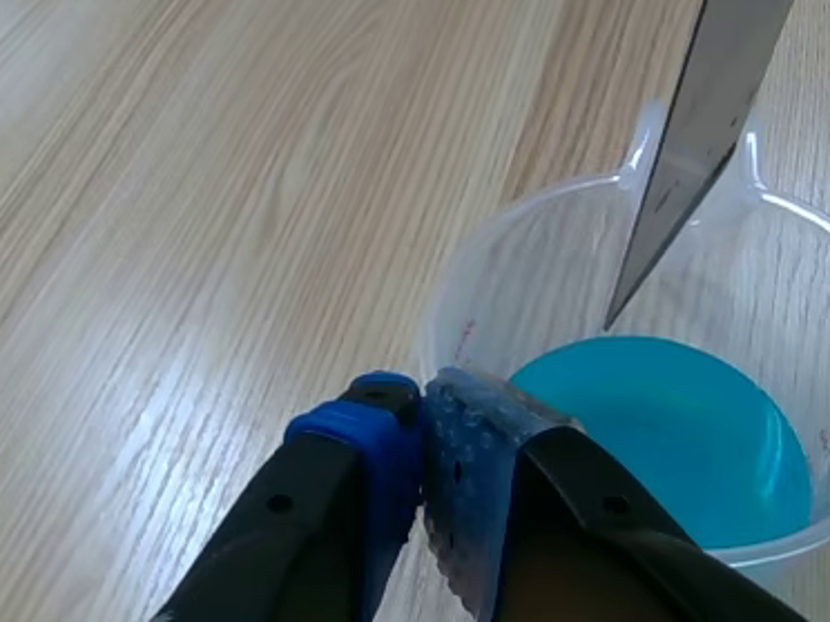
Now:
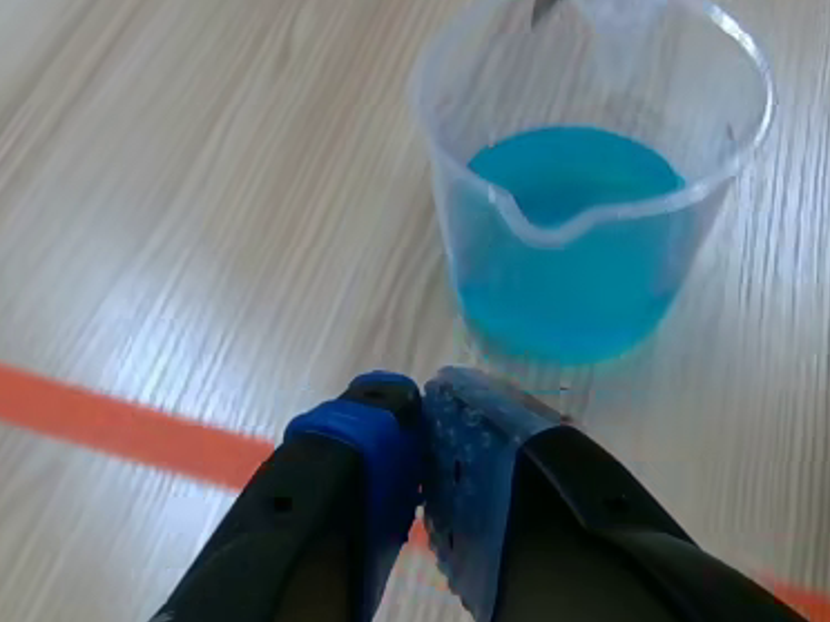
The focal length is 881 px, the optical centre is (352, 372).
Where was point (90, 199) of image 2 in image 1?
[42, 411]
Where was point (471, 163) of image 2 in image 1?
hidden
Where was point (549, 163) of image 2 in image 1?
[603, 376]
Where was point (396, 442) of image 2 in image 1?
on the gripper
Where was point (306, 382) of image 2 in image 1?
out of view
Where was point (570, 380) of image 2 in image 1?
out of view
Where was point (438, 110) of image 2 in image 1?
[462, 345]
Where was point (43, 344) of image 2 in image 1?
out of view
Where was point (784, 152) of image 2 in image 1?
out of view
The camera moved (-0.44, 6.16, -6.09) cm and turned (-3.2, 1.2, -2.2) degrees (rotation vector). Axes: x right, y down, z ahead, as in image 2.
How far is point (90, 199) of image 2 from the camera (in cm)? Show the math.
Match in image 1: (42, 411)
Lens distortion: small
Without the rotation = (42, 411) rotated by (3.2, -1.2, 2.2) degrees = (21, 350)
Shift in y = 350 - 199 = 151 px
Pixels from centre = 350 - 372 = -22 px
Depth = (focal length * move down - pixels from centre * move ahead) / shift = (881 * 6.16 - (-22) * (-6.09)) / 151 = (5426.96 - 133.98) / 151 = 5292.98 / 151 = 35.1 cm
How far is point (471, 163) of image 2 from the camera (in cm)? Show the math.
Match in image 1: hidden, so can't triangulate
Estimated depth: about 29.0 cm
